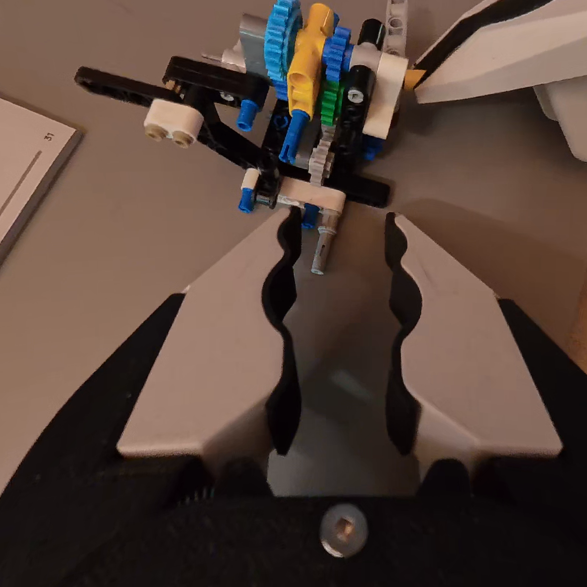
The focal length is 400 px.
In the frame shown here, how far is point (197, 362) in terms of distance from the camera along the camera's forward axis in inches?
3.26

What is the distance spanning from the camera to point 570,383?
6.9cm

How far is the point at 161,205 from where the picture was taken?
0.520ft

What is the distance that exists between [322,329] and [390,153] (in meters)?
0.077

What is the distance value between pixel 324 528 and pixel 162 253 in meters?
0.123

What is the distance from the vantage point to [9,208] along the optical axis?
0.157 metres

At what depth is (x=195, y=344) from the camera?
87 millimetres

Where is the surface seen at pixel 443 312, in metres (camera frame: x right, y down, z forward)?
(0.034, 0.004, 0.087)

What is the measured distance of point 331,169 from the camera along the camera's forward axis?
0.453ft

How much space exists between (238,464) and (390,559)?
2.5 centimetres

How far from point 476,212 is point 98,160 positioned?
0.150 meters

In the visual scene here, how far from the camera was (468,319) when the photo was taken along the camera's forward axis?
8.4 cm

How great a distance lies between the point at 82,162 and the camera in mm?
162

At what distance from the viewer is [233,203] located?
15.7cm

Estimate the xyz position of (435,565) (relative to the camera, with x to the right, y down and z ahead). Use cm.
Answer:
(1.7, 3.2, 4.8)

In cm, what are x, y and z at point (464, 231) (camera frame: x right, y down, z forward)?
(6.9, -2.5, 15.2)

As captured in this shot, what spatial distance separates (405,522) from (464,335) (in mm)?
41
